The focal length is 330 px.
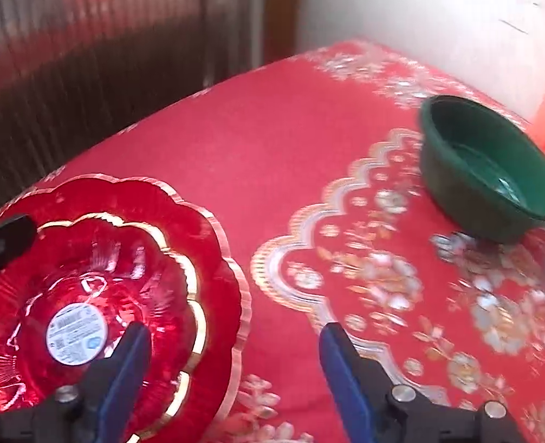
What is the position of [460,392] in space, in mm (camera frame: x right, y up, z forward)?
(126, -108, 171)

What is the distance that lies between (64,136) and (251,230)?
1.378 feet

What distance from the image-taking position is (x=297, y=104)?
0.38m

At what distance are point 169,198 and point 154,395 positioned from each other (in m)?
0.12

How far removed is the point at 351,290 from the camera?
217mm

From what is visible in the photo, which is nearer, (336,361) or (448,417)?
(448,417)

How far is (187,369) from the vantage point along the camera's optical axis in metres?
0.15

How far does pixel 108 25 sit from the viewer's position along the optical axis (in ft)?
1.37

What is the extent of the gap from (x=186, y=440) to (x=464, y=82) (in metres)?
0.69

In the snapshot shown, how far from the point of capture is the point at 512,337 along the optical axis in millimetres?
198

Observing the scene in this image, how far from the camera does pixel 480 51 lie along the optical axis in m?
0.47

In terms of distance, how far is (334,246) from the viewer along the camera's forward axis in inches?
9.48

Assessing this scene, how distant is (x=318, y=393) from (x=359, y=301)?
0.223 feet

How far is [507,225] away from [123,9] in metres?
0.58

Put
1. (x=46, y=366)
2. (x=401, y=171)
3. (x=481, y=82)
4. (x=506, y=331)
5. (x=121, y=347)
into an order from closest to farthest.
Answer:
(x=121, y=347), (x=46, y=366), (x=506, y=331), (x=401, y=171), (x=481, y=82)

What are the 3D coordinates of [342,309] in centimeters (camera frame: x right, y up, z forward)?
(4.6, -5.6, 20.7)

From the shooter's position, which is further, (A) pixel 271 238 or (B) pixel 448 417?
(A) pixel 271 238

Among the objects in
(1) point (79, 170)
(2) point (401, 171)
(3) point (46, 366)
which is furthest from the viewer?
(2) point (401, 171)

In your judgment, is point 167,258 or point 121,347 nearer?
point 121,347

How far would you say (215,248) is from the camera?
0.18 metres

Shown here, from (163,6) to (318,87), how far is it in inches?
12.62

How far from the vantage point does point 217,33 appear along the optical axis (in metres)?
0.60

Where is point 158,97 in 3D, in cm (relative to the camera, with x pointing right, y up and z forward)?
(-21.4, 24.3, 58.7)
